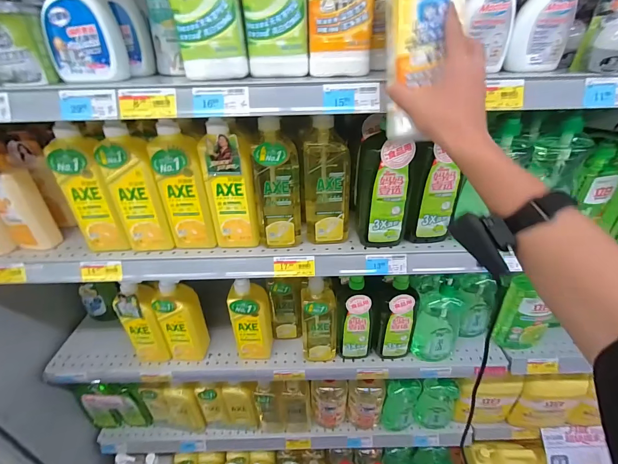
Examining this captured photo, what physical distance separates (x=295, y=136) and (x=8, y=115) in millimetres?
430

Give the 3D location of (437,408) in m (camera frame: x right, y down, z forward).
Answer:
(0.382, 0.523, 0.945)

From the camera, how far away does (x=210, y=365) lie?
0.826 metres

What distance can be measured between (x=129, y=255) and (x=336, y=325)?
0.480 m

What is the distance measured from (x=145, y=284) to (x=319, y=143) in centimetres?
51.1

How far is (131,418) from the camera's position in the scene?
3.296 feet

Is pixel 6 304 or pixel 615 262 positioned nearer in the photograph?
pixel 615 262

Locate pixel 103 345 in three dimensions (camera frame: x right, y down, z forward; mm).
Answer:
(-617, 342, 956)

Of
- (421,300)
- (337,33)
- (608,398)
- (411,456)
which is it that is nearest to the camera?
(608,398)

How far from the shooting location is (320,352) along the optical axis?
795 millimetres

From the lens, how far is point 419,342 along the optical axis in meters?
0.783

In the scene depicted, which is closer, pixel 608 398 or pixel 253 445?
pixel 608 398

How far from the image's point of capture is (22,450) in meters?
0.846

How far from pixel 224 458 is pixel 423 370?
73.8 cm

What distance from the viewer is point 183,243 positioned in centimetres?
62.2

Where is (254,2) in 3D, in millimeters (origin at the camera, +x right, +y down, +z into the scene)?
(-72, -305, 423)

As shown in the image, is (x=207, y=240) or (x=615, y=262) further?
(x=207, y=240)

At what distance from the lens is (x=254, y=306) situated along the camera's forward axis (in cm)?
71.4

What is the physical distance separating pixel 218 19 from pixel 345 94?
194 mm

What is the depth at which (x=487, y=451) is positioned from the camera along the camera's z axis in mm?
995

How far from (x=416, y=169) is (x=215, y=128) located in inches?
13.71

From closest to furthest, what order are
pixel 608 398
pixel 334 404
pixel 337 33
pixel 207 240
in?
1. pixel 608 398
2. pixel 337 33
3. pixel 207 240
4. pixel 334 404

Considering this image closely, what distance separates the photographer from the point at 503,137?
1.774 feet
